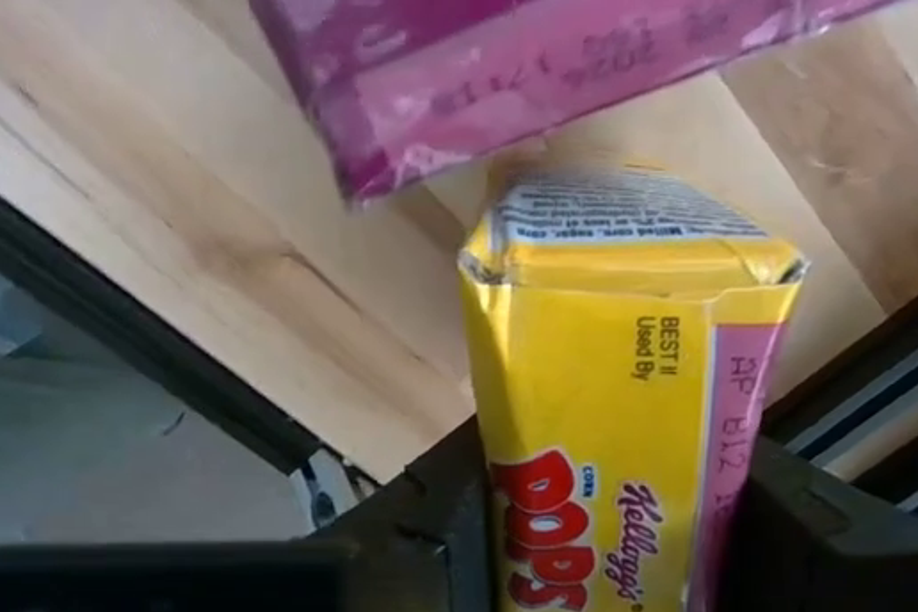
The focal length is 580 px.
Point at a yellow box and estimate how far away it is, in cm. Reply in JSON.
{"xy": [630, 287], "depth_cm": 6.5}
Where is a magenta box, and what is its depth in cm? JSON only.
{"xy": [429, 79], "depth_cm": 5.4}
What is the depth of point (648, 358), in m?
0.067
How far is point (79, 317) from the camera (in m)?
0.187
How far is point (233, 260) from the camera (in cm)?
18.5
